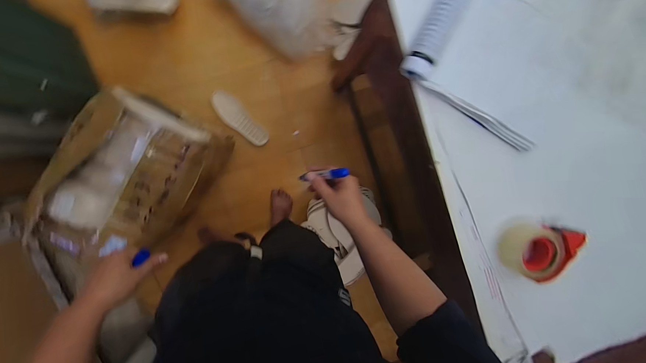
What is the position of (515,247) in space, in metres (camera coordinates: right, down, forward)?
(0.400, 0.137, 0.574)

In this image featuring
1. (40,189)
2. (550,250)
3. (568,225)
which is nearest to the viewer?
(550,250)

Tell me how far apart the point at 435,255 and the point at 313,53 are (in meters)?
0.88

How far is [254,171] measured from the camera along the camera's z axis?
3.973ft

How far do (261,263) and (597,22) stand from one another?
87.7cm

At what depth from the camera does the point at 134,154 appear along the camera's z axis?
0.75 m

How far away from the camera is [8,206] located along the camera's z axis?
3.364ft

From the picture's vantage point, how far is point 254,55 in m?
1.13

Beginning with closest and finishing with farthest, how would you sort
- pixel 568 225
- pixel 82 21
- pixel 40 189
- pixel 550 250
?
1. pixel 550 250
2. pixel 40 189
3. pixel 82 21
4. pixel 568 225

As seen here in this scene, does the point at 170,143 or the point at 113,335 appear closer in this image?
the point at 170,143

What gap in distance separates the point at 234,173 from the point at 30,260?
754 millimetres

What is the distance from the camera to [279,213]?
1203 mm

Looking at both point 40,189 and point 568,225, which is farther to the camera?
point 568,225

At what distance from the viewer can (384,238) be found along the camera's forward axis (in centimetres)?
45.4

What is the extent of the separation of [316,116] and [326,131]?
0.08 meters

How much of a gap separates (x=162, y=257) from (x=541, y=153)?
4.007 feet

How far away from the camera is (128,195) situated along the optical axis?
74.6 centimetres

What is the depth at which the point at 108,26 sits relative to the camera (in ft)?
3.42

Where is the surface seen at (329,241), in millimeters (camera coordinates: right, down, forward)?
(26, 230, 1064)

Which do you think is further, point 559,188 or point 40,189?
point 559,188

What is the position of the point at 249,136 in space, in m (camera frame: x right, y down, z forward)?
(-0.312, -0.194, 1.179)

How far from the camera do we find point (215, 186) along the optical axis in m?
1.17

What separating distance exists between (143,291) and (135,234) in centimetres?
52.7
